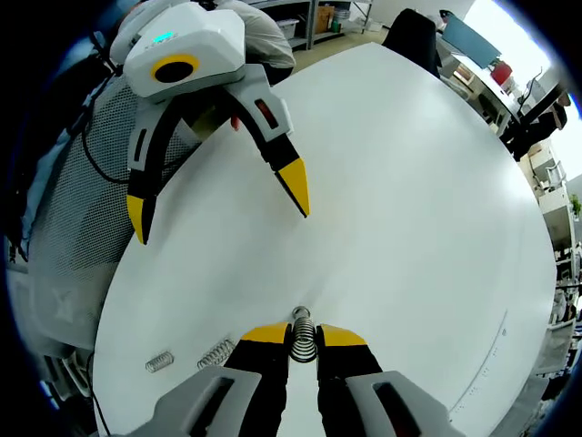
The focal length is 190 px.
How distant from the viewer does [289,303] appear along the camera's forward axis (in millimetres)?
179

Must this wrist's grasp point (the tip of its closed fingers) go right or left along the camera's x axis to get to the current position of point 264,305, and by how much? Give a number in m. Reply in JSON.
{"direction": "left", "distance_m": 0.038}

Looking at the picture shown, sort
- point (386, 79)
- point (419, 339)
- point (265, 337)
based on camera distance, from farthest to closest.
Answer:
point (386, 79) → point (419, 339) → point (265, 337)

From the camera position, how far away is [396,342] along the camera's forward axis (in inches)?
6.78

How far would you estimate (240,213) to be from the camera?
195 mm

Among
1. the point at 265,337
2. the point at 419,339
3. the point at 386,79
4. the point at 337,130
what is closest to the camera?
the point at 265,337

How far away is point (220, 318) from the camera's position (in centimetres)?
17.2

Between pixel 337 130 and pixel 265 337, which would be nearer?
pixel 265 337

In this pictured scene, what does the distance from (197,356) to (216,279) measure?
0.319 ft

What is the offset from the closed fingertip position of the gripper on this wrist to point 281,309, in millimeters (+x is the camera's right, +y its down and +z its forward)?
(-21, 15, 52)

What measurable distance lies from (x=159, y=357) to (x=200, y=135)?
0.971 ft

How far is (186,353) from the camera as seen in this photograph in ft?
0.52

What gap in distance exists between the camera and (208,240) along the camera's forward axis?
18.8cm

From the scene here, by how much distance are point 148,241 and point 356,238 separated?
0.800 feet

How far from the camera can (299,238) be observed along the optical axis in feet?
0.63

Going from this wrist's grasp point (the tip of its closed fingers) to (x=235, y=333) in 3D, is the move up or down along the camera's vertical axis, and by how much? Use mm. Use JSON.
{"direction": "down", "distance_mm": 43}

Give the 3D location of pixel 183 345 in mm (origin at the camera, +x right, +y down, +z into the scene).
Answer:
(-131, 129, 162)

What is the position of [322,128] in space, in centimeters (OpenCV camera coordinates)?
(3.0, -13.1, 22.3)

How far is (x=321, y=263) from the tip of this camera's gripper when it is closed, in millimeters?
72

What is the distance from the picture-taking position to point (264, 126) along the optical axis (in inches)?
4.69

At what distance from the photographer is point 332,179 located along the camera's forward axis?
0.21 meters

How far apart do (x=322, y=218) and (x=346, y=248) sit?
0.04 meters

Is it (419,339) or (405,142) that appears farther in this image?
(405,142)

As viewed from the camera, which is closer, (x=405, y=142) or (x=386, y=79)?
(x=405, y=142)

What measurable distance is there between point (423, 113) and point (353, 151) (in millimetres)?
200

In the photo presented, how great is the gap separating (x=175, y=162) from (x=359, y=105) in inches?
11.03

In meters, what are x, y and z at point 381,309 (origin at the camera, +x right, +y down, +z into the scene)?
(0.088, 0.083, 0.180)
